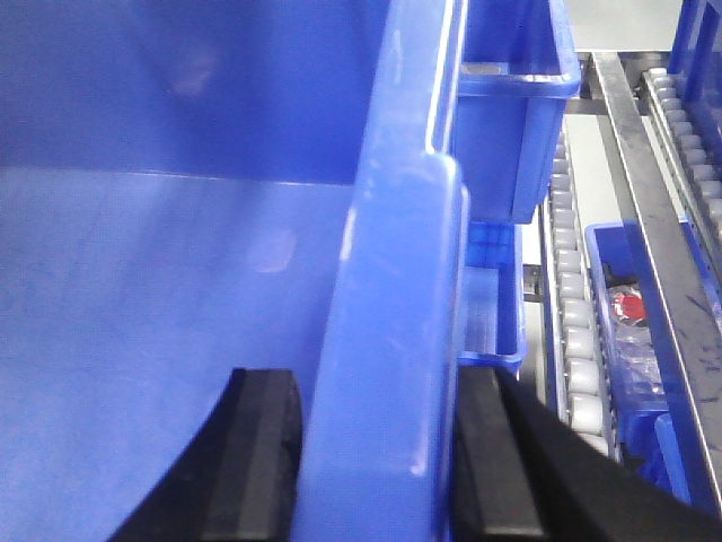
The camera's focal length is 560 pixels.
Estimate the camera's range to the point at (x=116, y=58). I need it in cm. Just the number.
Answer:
27.6
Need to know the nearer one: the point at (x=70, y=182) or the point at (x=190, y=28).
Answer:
point at (x=190, y=28)
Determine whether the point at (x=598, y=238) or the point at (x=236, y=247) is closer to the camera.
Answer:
point at (x=236, y=247)
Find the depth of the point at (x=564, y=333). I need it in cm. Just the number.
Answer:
56.0
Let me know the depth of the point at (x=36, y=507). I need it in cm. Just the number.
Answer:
25.8
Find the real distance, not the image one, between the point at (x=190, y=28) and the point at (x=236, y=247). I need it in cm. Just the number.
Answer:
11.1
